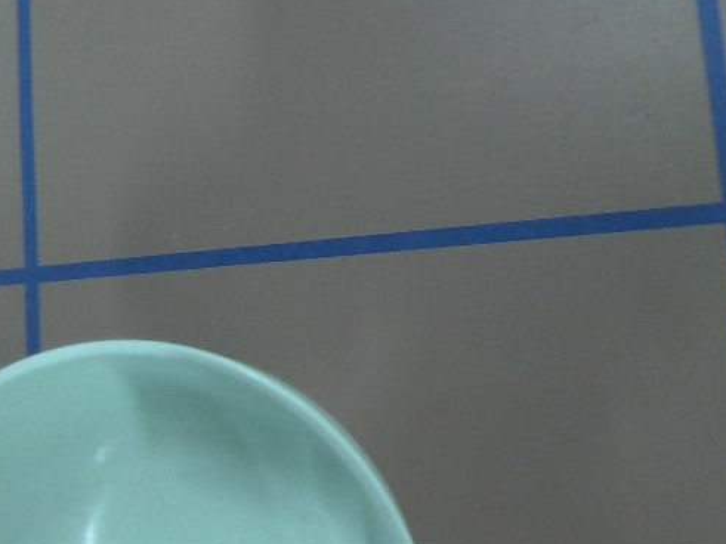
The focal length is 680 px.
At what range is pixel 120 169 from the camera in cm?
39.8

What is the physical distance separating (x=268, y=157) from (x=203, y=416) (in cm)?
21.6

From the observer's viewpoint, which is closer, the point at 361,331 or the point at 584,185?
the point at 584,185

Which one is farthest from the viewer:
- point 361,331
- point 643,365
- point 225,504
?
point 361,331

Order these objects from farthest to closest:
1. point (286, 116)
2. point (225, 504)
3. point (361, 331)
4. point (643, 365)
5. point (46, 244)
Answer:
point (46, 244) > point (286, 116) > point (361, 331) > point (643, 365) > point (225, 504)

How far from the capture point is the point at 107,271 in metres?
0.39

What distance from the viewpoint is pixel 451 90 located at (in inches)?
13.86

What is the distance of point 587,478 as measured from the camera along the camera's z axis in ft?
1.04

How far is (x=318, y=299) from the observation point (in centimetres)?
36.0

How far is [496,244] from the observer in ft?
1.11

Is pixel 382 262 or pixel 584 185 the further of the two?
pixel 382 262

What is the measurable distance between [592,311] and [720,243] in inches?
2.56

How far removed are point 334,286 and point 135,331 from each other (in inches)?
4.72

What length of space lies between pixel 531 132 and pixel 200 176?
182 mm

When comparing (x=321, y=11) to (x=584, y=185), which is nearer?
(x=584, y=185)

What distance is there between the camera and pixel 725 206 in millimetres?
313

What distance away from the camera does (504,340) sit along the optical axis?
333 millimetres

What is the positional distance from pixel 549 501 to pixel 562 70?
0.21 meters

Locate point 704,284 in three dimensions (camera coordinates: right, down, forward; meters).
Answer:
(0.157, 0.006, 0.312)

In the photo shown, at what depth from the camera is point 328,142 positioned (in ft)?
1.20

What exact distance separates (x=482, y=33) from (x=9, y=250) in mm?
303

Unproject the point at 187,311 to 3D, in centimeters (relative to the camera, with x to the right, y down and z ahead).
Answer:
(-9.7, 2.2, 37.9)

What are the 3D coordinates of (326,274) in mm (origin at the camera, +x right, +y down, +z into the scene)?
(-20, 1, 360)
